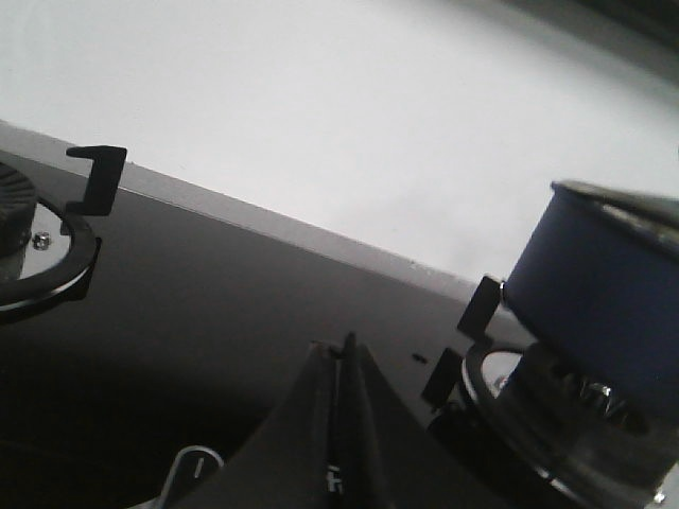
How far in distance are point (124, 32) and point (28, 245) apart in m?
0.270

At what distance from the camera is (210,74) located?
508mm

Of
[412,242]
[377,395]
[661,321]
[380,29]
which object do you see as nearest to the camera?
[377,395]

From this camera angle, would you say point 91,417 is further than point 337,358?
Yes

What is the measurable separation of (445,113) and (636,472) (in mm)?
364

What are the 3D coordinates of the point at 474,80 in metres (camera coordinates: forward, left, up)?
(0.541, -0.138, 0.158)

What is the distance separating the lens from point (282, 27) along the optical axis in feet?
1.641

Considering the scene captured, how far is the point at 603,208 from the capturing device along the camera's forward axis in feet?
0.990

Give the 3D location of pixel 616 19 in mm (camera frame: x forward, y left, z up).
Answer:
(510, -267, 207)

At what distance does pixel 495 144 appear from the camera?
57.0 cm

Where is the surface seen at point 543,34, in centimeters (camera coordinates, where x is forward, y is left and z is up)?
(53.3, -20.5, 20.1)

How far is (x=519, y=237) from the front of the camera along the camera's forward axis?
0.612 m

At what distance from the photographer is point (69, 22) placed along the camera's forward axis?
1.566ft

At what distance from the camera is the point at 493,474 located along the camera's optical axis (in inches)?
11.39

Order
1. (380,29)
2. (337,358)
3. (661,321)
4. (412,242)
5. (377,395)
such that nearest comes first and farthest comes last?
(377,395)
(337,358)
(661,321)
(380,29)
(412,242)

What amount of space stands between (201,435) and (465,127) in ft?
1.411

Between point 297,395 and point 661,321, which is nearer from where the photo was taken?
point 297,395

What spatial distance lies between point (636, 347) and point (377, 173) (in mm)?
330

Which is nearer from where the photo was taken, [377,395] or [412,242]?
[377,395]

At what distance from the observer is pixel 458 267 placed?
61.8 cm

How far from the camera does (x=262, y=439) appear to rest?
2.63 inches

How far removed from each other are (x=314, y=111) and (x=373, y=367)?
1.522 ft

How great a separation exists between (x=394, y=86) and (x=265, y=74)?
0.129m
